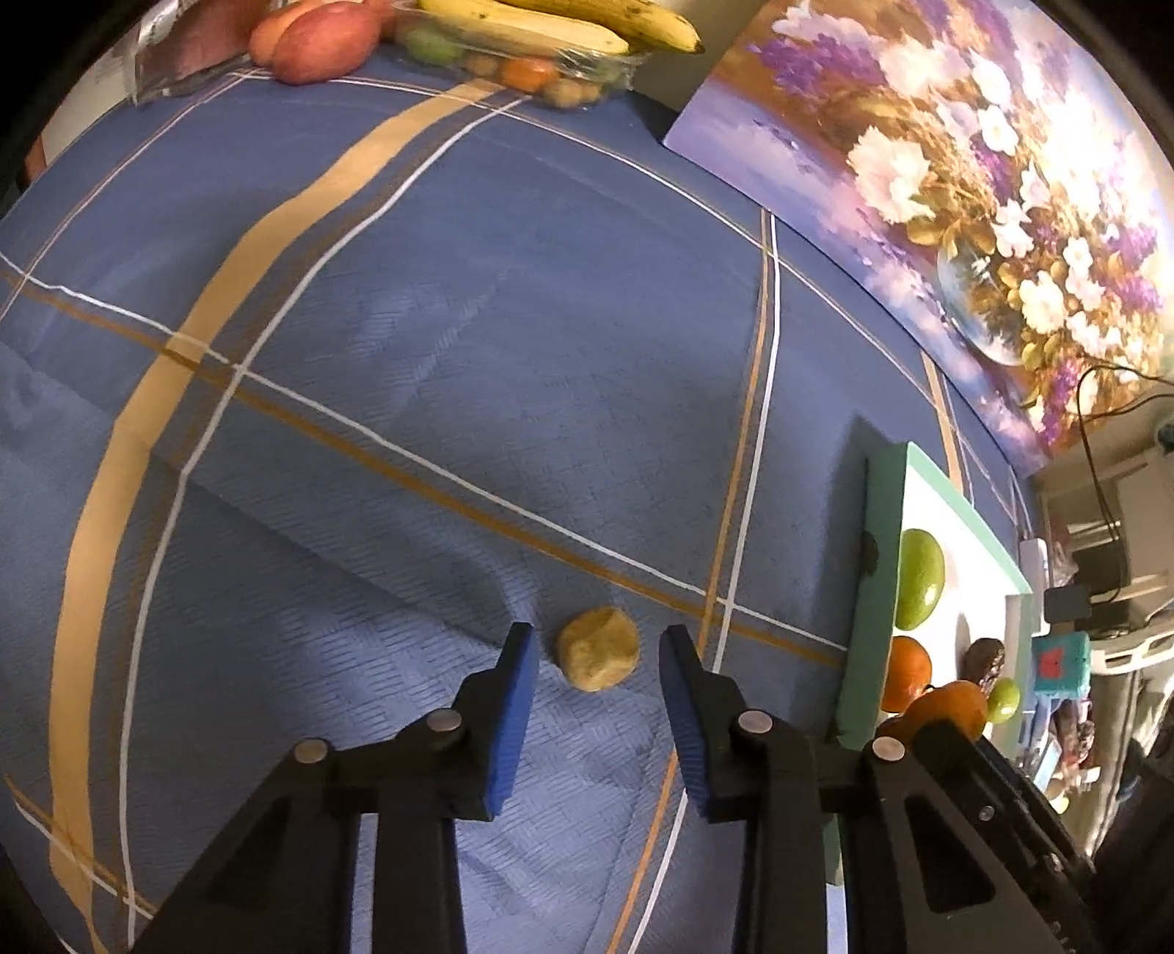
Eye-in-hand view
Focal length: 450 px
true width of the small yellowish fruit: 1.0 inches
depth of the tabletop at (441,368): 5.7 inches
